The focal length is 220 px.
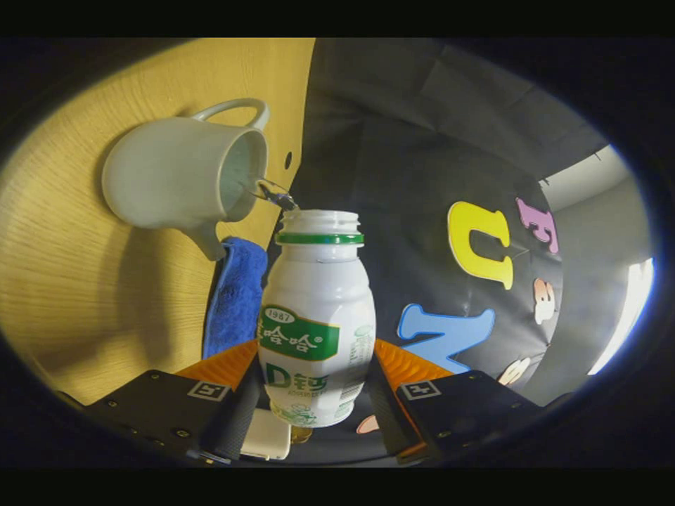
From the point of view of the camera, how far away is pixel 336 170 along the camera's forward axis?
1.975 ft

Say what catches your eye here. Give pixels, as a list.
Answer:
- wooden table (60, 281)
- blue cloth coaster (233, 295)
- open white ceramic teapot (180, 176)

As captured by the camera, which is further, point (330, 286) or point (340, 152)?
point (340, 152)

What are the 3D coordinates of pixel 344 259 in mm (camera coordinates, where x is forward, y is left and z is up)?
(94, -3, -3)

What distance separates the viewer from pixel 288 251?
0.303ft

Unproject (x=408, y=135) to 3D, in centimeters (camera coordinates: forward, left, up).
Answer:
(59.0, -27.2, 46.7)

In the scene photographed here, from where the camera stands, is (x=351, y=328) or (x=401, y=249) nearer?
(x=351, y=328)

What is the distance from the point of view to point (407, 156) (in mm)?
601

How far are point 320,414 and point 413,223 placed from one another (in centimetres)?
58.6

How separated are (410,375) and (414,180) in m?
0.652

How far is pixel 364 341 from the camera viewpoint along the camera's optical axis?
0.317 ft

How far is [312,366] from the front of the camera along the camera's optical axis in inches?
3.32

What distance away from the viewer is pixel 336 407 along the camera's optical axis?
0.311 ft

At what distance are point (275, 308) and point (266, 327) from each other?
1.4 cm

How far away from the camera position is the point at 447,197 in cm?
60.2

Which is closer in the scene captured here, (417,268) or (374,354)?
(374,354)

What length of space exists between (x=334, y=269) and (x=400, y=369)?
0.233 feet

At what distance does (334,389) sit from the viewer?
0.299ft
